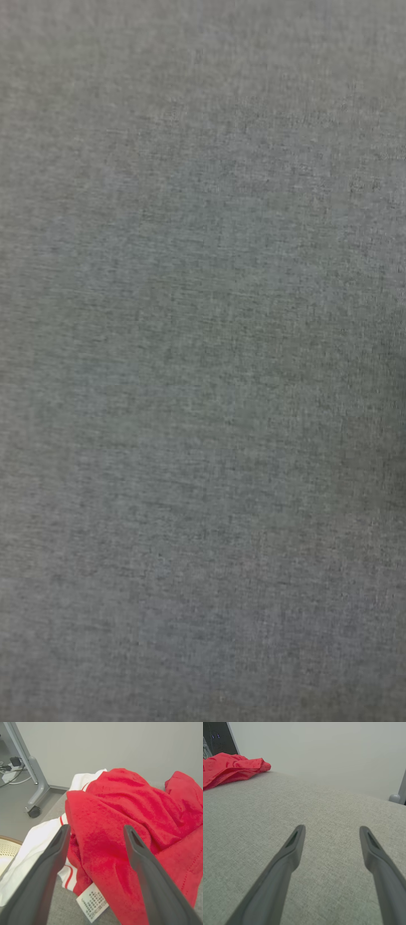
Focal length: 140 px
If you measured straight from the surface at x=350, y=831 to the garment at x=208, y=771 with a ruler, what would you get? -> 34.5 cm.
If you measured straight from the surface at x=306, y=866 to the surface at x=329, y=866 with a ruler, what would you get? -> 2.4 cm.
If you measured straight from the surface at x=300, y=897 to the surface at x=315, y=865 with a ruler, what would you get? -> 3.4 cm.
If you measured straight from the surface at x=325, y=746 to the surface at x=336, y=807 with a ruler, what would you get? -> 43.0 cm.
